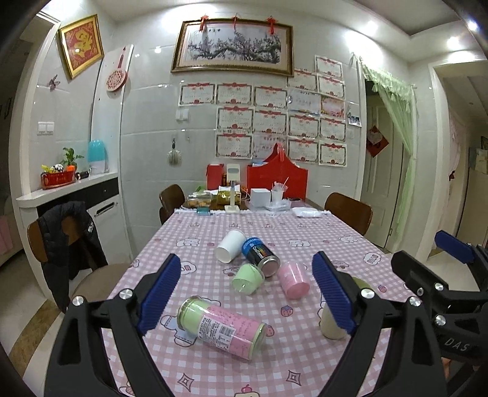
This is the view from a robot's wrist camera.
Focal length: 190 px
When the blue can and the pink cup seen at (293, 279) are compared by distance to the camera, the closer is the pink cup.
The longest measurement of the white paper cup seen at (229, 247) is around 4.0 inches.
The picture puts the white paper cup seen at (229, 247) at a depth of 19.5 inches.
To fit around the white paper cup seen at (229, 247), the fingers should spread 2.3 inches.
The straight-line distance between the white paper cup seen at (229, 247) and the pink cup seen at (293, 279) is 7.8 inches.
